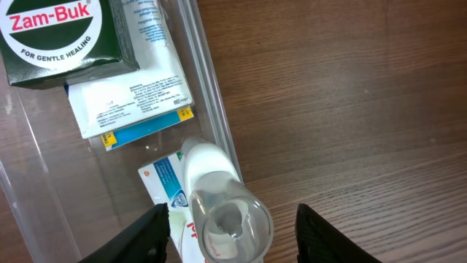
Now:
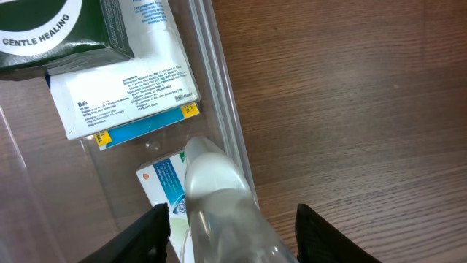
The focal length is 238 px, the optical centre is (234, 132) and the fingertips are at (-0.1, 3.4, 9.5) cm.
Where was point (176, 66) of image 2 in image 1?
[174, 76]
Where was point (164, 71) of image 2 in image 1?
[164, 80]
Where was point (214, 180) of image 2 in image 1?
[207, 164]
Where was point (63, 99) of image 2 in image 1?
[79, 105]
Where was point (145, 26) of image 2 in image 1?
[148, 44]
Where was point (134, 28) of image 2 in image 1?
[139, 46]
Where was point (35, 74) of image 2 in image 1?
[56, 84]
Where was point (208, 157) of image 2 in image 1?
[202, 146]
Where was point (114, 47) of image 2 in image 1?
[126, 60]
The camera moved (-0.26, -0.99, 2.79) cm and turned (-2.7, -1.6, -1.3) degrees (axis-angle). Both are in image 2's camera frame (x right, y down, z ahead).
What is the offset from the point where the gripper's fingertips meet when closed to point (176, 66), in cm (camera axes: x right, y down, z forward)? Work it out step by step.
Match in image 1: (174, 76)
Lens distortion: small
Without the rotation = (174, 76) rotated by (2.7, 1.6, 1.3) degrees = (182, 63)
Disparity in x = 182 - 176 = 6 px, too small to triangulate
Depth by eye ~ 13.8 cm
Right of the camera = (x - centre x) * depth / focal length = (176 - 234) * 13.8 / 238 = -3.4 cm
Down from the camera = (y - centre y) * depth / focal length = (66 - 132) * 13.8 / 238 = -3.8 cm
From the fingertips = (right, down, depth) - fingertips = (-3.4, -3.8, 13.8) - (-0.1, 3.4, 9.5) = (-3.3, -7.2, 4.3) cm
Between the fingers? no
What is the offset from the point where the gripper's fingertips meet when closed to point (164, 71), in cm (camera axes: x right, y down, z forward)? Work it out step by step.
Match in image 1: (164, 80)
Lens distortion: small
Without the rotation = (164, 80) rotated by (2.7, 1.6, 1.3) degrees = (172, 67)
Disparity in x = 172 - 164 = 8 px, too small to triangulate
Depth by eye ~ 13.7 cm
Right of the camera = (x - centre x) * depth / focal length = (164 - 234) * 13.7 / 238 = -4.0 cm
Down from the camera = (y - centre y) * depth / focal length = (71 - 132) * 13.7 / 238 = -3.5 cm
From the fingertips = (right, down, depth) - fingertips = (-4.0, -3.5, 13.7) - (-0.1, 3.4, 9.5) = (-3.9, -6.9, 4.2) cm
Between the fingers? no
